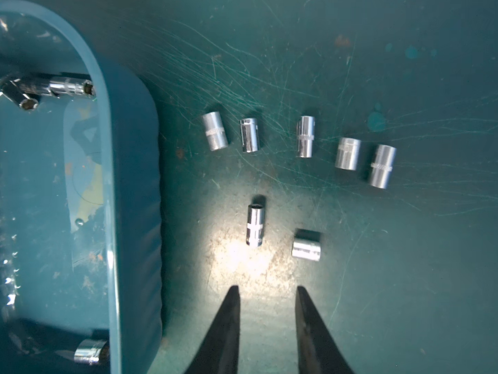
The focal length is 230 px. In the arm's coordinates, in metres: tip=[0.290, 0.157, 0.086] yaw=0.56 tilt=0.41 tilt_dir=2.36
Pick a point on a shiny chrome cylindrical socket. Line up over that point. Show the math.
Shiny chrome cylindrical socket: pixel (214, 131)
Where the gripper would land: (272, 243)
Error right in the image ≈ -0.038 m
Error up in the image ≈ 0.075 m
Image right, in the arm's axes = (cos(yaw), sin(yaw)) = (cos(0.56), sin(0.56)) = (0.847, 0.531)
Image up, in the arm's axes = (-sin(yaw), cos(yaw)) = (-0.531, 0.847)
Move = error right · image right + error up · image up = -0.038 · (0.847, 0.531) + 0.075 · (-0.531, 0.847) = (-0.072, 0.043) m
Target = tip + move = (0.290, 0.157) + (-0.072, 0.043) = (0.218, 0.200) m
Distance to move = √((-0.072)² + 0.043²) = 0.084 m
Lined up before the move (within 0.02 m)? 0.084 ≥ 0.02, so no
